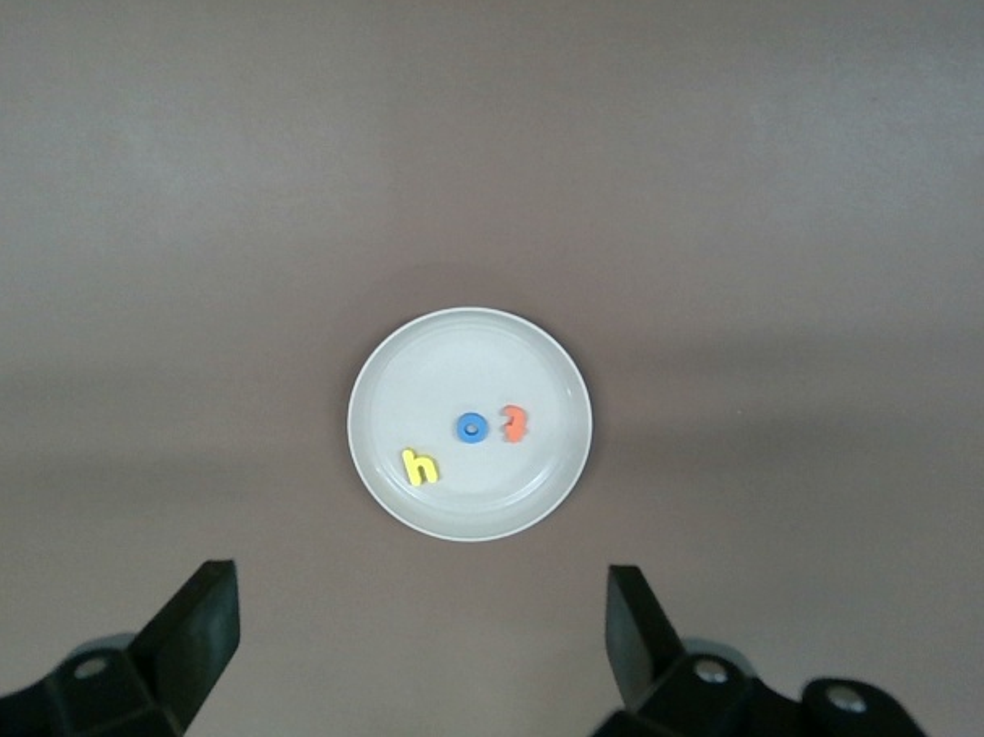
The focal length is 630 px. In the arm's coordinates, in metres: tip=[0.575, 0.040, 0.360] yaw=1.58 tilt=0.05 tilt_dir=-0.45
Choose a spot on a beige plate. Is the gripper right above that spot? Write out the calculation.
Beige plate: pixel (466, 357)
Going straight down, the gripper lands at: (461, 352)
Error right in the image: about 0.003 m
Error up in the image: about -0.004 m
Image right, in the arm's axes = (cos(yaw), sin(yaw)) = (cos(1.58), sin(1.58)) = (-0.009, 1.000)
Image up, in the arm's axes = (-sin(yaw), cos(yaw)) = (-1.000, -0.009)
Move = error right * image right + error up * image up = 0.003 * (-0.009, 1.000) + (-0.004) * (-1.000, -0.009) = (0.004, 0.003) m
New position = tip + move = (0.575, 0.040) + (0.004, 0.003) = (0.579, 0.043) m
Distance to move = sqrt(0.004^2 + 0.003^2) = 0.005 m
Lined up (within 0.02 m)? 0.005 < 0.02, so yes
